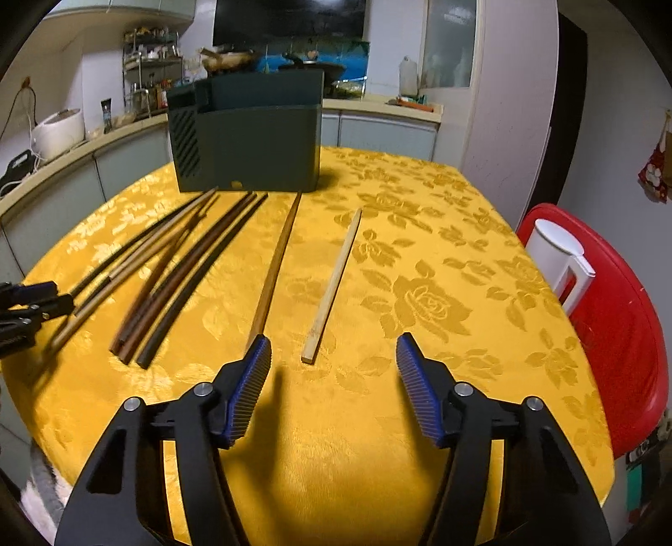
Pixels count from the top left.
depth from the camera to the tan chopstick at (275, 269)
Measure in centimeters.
That's 19.9 cm.
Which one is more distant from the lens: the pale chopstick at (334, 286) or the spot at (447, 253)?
The farther one is the spot at (447, 253).
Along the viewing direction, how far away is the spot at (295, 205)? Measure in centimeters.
Its depth is about 28.9 cm.
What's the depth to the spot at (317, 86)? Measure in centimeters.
26.2 cm or so.
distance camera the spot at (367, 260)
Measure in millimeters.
218 mm from the camera.
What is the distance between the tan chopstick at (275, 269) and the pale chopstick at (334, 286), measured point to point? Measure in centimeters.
They're about 4.9 cm apart.
